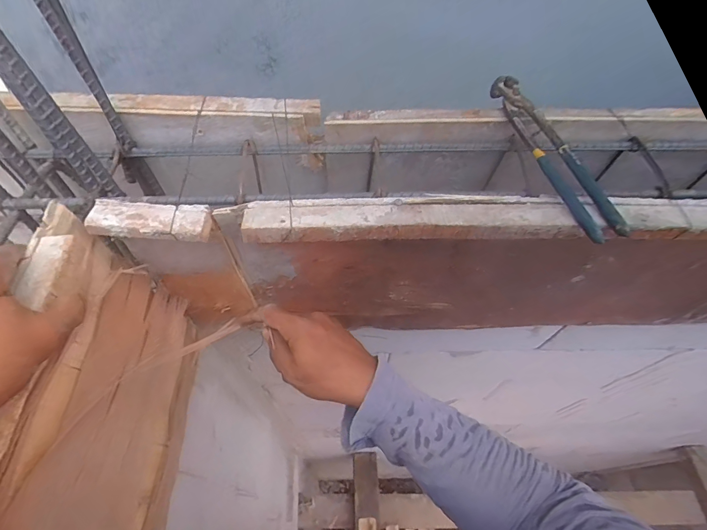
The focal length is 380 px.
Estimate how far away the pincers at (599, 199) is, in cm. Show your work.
Endpoints: (499, 76), (620, 235)
True span ≈ 20.9 cm
Span in pixels = √((620 - 499)² + (235 - 76)²) = 200 px
Depth = focal length × true span / span in pixels = 380 × 20.9 / 200 = 39.7 cm
